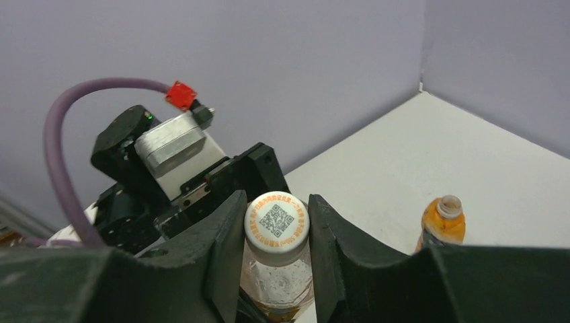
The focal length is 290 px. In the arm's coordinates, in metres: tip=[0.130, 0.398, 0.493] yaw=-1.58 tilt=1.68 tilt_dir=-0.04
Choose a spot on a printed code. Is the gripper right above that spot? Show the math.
Printed code: pixel (275, 221)
Where the gripper would land: below the image
Gap right in the image ≈ 0.003 m
Gap up in the image ≈ -0.025 m (as if seen from straight overhead; perspective puts the point's pixel above the landing spot)
Image right, in the arm's axes = (cos(yaw), sin(yaw)) = (cos(-1.58), sin(-1.58)) = (-0.009, -1.000)
Image up, in the arm's axes = (-sin(yaw), cos(yaw)) = (1.000, -0.009)
Move = gap right * image right + gap up * image up = 0.003 * (-0.009, -1.000) + (-0.025) * (1.000, -0.009) = (-0.025, -0.003) m
New position = tip + move = (0.130, 0.398) + (-0.025, -0.003) = (0.105, 0.395) m
Distance to move = sqrt((-0.025)^2 + (-0.003)^2) = 0.025 m
Lined up (within 0.02 m)? 0.025 >= 0.02, so no
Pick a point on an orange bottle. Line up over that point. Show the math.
Orange bottle: pixel (444, 217)
Where the gripper would land: below the image
Gap right in the image ≈ 0.169 m
Gap up in the image ≈ 0.152 m
Image right, in the arm's axes = (cos(yaw), sin(yaw)) = (cos(-1.58), sin(-1.58)) = (-0.009, -1.000)
Image up, in the arm's axes = (-sin(yaw), cos(yaw)) = (1.000, -0.009)
Move = gap right * image right + gap up * image up = 0.169 * (-0.009, -1.000) + 0.152 * (1.000, -0.009) = (0.150, -0.170) m
New position = tip + move = (0.130, 0.398) + (0.150, -0.170) = (0.280, 0.228) m
Distance to move = sqrt(0.150^2 + (-0.170)^2) = 0.227 m
Already lined up (within 0.02 m)? 0.227 >= 0.02, so no
